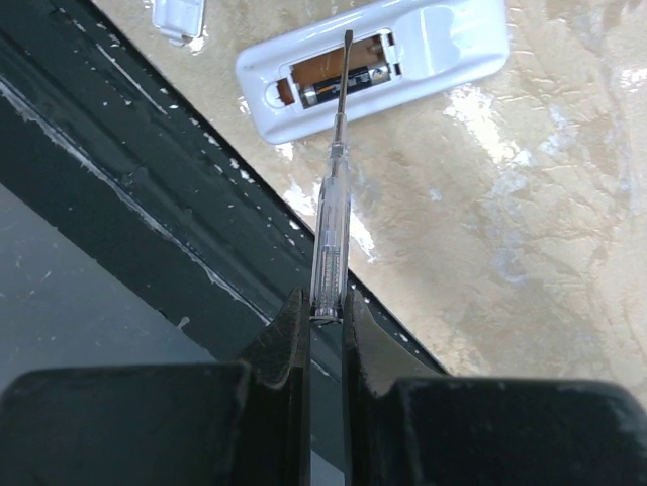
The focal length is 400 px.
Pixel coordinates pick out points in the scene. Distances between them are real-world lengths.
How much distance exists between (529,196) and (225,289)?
0.197 meters

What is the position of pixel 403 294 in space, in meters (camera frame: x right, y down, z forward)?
(0.049, 0.030, 0.269)

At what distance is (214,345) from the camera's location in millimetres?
276

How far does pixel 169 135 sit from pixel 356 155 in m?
0.105

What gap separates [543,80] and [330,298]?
0.577ft

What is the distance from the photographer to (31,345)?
274 millimetres

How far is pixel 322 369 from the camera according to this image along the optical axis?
0.287 metres

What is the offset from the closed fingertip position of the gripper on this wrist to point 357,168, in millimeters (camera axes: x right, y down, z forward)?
(16, -65, 82)

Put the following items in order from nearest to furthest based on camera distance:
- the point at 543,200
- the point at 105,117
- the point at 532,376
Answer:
the point at 105,117 → the point at 543,200 → the point at 532,376

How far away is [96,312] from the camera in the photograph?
26.3cm

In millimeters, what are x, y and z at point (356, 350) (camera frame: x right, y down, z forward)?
(5, 22, 87)

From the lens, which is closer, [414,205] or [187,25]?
[187,25]

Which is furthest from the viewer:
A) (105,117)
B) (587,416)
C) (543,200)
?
(543,200)

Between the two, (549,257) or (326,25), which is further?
(549,257)

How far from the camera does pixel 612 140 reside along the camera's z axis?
0.740 feet

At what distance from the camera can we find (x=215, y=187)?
0.760 feet

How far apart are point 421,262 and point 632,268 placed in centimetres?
14.3

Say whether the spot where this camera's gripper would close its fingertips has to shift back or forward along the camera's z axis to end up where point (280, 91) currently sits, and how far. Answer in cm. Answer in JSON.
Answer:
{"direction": "forward", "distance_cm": 4.6}

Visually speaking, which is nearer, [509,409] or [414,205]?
[509,409]

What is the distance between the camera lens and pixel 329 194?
142 millimetres

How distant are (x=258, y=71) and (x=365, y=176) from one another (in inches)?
3.22

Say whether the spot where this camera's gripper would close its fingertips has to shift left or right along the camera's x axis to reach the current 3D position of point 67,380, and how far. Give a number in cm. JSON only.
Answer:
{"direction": "left", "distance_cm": 2.1}

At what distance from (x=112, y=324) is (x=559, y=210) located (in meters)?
0.299

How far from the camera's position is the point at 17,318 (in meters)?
0.264

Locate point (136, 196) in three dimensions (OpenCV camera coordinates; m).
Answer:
(-0.114, -0.031, 0.232)

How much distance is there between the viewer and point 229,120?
0.219 metres

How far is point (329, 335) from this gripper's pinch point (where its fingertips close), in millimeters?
134
